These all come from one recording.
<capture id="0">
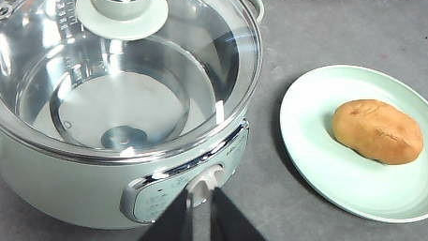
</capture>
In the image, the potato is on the right.
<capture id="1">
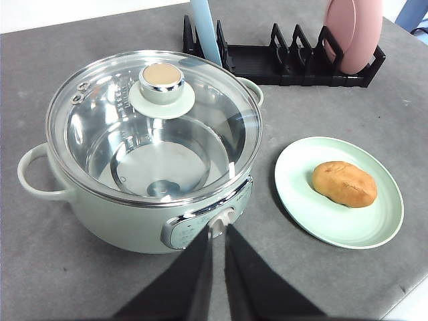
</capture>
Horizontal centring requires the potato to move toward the left.
